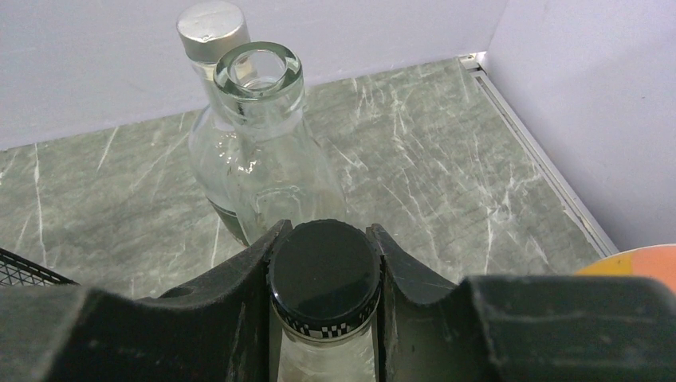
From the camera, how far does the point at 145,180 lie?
0.389 meters

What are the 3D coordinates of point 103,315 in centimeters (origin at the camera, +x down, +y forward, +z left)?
(1.4, 3.7, 2.6)

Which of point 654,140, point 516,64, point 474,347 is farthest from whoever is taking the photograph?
point 516,64

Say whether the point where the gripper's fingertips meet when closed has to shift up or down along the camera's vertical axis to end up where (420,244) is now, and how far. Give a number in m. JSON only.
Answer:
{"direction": "down", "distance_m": 0.039}

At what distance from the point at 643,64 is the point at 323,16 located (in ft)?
1.081

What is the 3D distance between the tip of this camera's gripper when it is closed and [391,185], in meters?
0.253

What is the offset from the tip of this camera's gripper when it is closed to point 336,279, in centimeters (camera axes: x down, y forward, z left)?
(0.7, -5.3, -0.3)

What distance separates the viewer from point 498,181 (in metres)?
0.401

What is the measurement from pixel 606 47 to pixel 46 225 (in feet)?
2.005

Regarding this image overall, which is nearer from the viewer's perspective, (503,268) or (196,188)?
(503,268)

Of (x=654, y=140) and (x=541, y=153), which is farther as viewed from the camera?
(x=541, y=153)

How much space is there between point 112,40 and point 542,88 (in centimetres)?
50.6

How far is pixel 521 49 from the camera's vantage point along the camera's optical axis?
0.462 meters

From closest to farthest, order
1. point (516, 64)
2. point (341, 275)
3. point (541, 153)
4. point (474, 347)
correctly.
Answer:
point (474, 347) → point (341, 275) → point (541, 153) → point (516, 64)

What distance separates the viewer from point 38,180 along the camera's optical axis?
38.5 cm

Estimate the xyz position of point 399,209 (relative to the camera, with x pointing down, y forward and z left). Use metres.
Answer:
(0.022, 0.378, -0.061)

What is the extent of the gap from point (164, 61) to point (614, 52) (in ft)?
1.573

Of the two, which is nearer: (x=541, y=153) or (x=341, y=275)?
(x=341, y=275)

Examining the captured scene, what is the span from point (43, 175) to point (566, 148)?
2.050 ft

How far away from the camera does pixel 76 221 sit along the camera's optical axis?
1.184 feet

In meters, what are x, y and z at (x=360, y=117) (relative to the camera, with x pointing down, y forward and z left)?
(-0.093, 0.445, -0.021)

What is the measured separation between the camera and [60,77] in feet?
1.203

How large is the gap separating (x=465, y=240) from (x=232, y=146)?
25.3cm

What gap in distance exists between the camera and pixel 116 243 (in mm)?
350

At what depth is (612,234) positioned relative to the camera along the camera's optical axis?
39.9cm

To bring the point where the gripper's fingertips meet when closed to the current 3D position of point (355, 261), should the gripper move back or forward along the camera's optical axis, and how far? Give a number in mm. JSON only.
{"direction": "back", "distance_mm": 49}

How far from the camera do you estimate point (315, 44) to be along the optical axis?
1.412 feet
